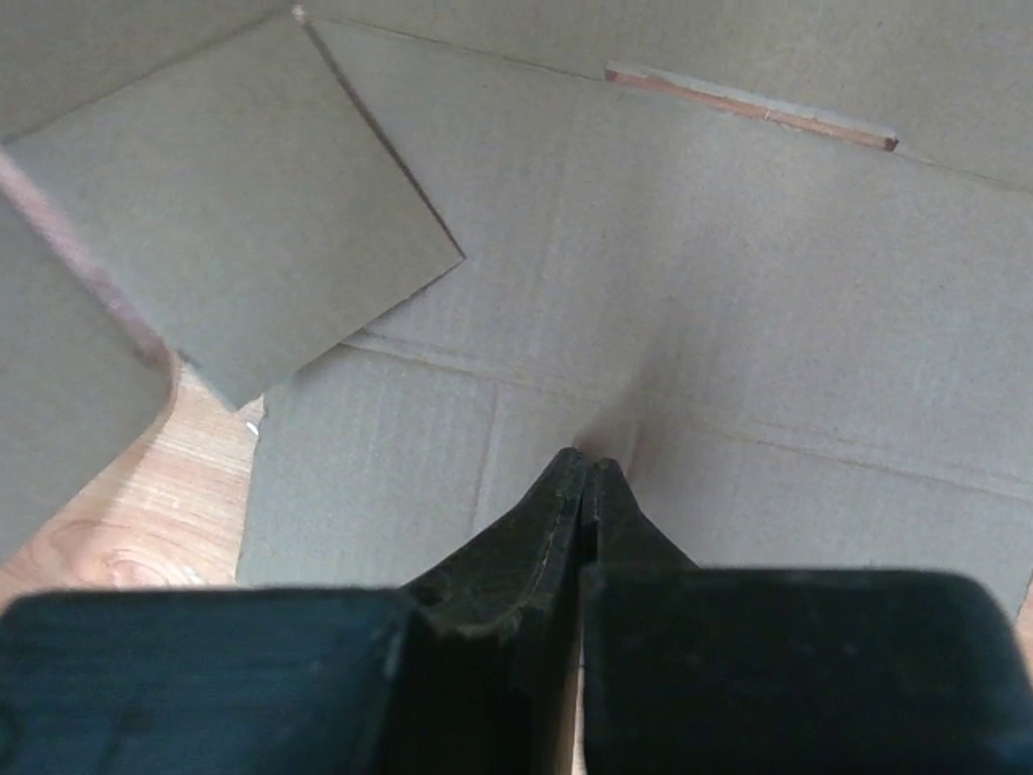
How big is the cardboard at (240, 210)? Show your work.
Real size ≈ 6.2 cm
Edges: (147, 78), (334, 343)
Size in the image = √((334 − 147)² + (343 − 78)²) = 324 px
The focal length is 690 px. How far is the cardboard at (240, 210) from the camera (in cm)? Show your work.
Distance from the camera = focal length × real size ÷ size in the image = 690 × 6.2 ÷ 324 = 13.2 cm
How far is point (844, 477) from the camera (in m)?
0.15
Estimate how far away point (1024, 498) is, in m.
0.15
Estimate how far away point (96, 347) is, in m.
0.14
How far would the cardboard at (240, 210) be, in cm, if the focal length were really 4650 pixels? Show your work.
Distance from the camera = focal length × real size ÷ size in the image = 4650 × 6.2 ÷ 324 = 89.0 cm
